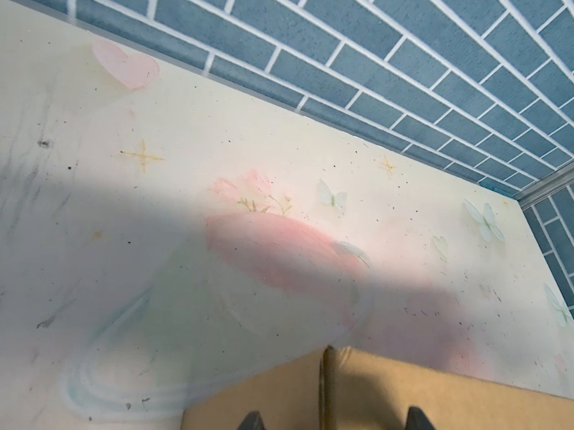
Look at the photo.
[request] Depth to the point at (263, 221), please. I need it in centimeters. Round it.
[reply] 32
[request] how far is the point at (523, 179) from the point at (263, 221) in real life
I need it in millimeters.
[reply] 698
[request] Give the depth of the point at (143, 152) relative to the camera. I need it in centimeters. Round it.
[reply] 29
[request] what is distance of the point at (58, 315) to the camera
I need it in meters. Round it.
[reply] 0.21
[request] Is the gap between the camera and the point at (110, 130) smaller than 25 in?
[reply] Yes
